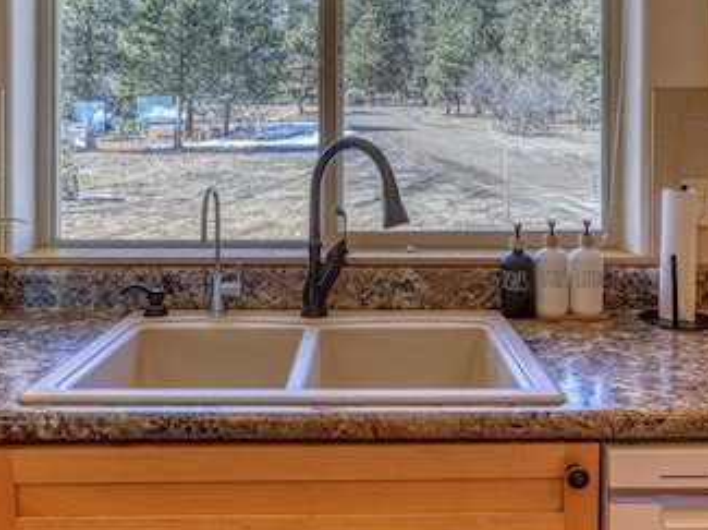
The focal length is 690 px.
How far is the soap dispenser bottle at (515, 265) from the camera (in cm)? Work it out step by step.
Endpoints: (517, 222), (516, 318)
Physical size ≈ 21.8 cm
Apparent size = sqrt((517 - 516)^2 + (318 - 222)^2) = 96 px
Distance = focal length * physical size / apparent size = 690 * 21.8 / 96 = 156.7 cm
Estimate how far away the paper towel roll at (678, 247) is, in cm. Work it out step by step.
Endpoints: (681, 185), (680, 325)
Physical size ≈ 30.2 cm
Apparent size = sqrt((681 - 680)^2 + (325 - 185)^2) = 140 px
Distance = focal length * physical size / apparent size = 690 * 30.2 / 140 = 148.8 cm
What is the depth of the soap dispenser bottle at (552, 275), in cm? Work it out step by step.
Endpoints: (551, 219), (551, 319)
Physical size ≈ 22.5 cm
Apparent size = 319 - 219 = 100 px
Distance = focal length * physical size / apparent size = 690 * 22.5 / 100 = 155.2 cm
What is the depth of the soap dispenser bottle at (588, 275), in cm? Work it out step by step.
Endpoints: (586, 220), (586, 319)
Physical size ≈ 22.3 cm
Apparent size = 319 - 220 = 99 px
Distance = focal length * physical size / apparent size = 690 * 22.3 / 99 = 155.4 cm
